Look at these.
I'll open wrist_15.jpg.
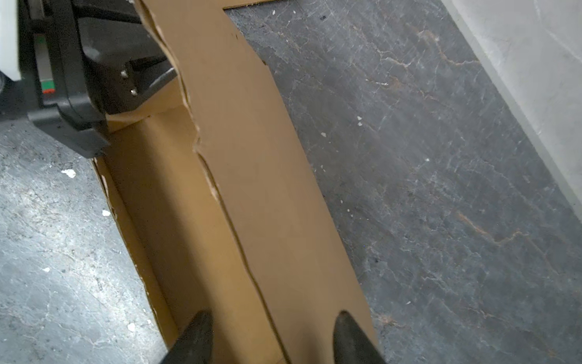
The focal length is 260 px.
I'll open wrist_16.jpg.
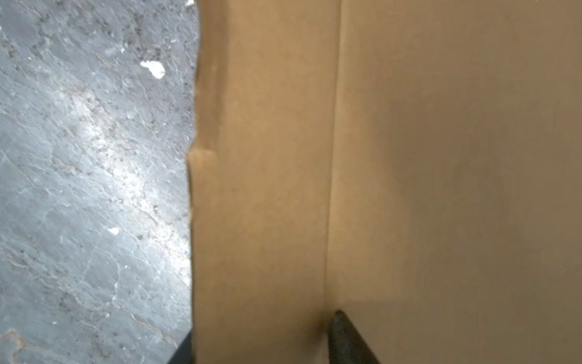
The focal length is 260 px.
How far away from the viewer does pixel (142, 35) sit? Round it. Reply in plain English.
Pixel (142, 35) sits 13 cm from the camera.
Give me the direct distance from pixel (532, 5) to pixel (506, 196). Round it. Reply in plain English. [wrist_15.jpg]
Pixel (532, 5) and pixel (506, 196) are 24 cm apart.
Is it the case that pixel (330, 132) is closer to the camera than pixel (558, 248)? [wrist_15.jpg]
Yes
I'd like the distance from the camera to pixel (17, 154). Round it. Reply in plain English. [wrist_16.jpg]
Pixel (17, 154) lies at roughly 14 cm from the camera.
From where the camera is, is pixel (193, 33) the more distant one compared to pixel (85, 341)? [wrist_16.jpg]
No
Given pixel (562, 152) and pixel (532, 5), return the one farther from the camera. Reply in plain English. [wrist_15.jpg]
Of pixel (562, 152) and pixel (532, 5), the one farther from the camera is pixel (562, 152).
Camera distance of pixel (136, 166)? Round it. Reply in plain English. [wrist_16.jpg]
Pixel (136, 166) is at a depth of 15 cm.
